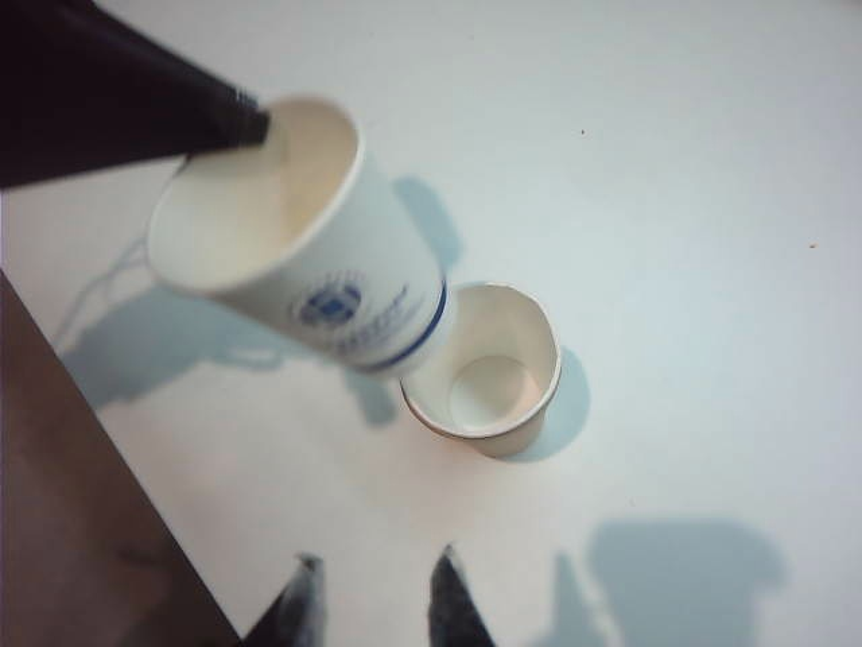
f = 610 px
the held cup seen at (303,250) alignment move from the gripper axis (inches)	left 1.1; up 0.6
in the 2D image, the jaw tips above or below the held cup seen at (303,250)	below
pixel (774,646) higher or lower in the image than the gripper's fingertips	lower
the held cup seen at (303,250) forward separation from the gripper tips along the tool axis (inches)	3.2
